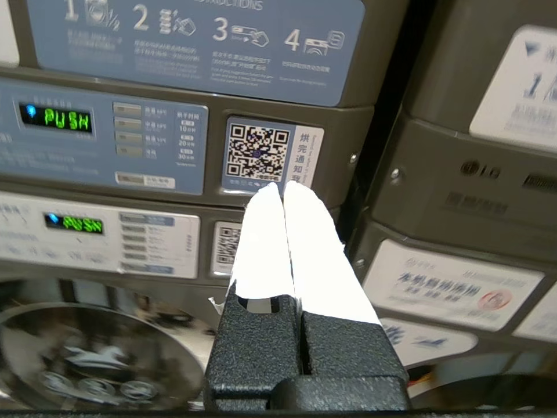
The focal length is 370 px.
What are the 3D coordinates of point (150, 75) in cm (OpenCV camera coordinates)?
(-11.9, -12.4, 34.7)

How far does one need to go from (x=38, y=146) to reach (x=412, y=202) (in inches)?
16.11

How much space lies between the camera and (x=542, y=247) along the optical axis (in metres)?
0.45

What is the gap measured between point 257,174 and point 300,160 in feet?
0.16

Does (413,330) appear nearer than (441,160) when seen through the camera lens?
No

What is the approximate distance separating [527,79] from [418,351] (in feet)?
1.29

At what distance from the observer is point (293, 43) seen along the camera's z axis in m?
0.34

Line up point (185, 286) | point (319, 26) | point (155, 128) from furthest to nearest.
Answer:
1. point (185, 286)
2. point (155, 128)
3. point (319, 26)

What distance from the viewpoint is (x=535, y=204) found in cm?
41.8

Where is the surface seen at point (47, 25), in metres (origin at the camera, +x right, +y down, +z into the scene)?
(-0.200, -0.160, 0.315)

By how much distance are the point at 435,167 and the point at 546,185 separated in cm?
11.0

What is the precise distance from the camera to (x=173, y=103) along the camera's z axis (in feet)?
1.19

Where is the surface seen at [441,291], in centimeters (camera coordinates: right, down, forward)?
(20.8, 10.6, 50.3)

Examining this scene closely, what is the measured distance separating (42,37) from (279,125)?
231 millimetres

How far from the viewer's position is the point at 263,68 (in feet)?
1.16

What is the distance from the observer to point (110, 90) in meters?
0.35

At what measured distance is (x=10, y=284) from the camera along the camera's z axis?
51.1 cm

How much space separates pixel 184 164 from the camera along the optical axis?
40.3 centimetres

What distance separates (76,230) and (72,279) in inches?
3.63

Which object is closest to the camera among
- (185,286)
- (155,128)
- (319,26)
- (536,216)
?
(319,26)

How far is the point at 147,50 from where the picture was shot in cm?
33.4

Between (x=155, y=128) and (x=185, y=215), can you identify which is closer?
(x=155, y=128)
